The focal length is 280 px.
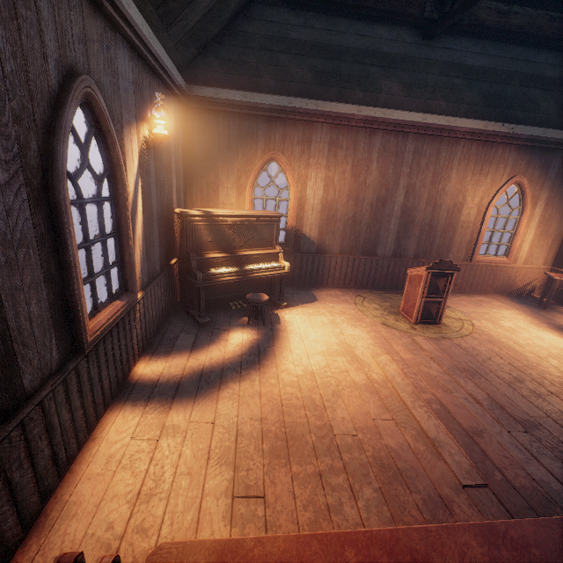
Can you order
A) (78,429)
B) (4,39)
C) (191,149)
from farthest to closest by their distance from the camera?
(191,149) > (78,429) > (4,39)

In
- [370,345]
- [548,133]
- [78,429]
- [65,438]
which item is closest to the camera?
[65,438]

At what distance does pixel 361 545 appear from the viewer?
61.5 inches

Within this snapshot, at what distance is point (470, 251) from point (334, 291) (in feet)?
12.6

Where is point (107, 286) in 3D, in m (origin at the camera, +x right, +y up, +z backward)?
(-1.86, -0.05, -3.02)

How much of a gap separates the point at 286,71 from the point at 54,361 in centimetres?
639

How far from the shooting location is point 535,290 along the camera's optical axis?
8.02 meters

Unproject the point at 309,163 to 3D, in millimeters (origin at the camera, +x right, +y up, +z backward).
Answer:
(626, 2673, -6359)

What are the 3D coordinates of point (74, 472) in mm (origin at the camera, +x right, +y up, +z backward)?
(-1710, -1580, -2324)

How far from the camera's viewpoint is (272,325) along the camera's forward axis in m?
5.08

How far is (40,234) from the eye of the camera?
77.3 inches

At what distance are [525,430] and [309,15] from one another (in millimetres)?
7608

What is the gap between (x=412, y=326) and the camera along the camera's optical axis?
544 centimetres

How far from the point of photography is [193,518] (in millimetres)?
2078

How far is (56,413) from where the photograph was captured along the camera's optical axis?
2160mm

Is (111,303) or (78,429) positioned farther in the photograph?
(111,303)

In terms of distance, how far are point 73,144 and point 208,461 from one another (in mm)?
23968

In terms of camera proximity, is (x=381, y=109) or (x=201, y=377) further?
(x=381, y=109)

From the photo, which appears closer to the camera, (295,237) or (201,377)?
(201,377)

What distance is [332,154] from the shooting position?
20.8 ft

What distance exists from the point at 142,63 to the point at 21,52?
2.32 m

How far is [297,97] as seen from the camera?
5.95 metres

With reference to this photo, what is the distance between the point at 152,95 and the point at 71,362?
3.70m
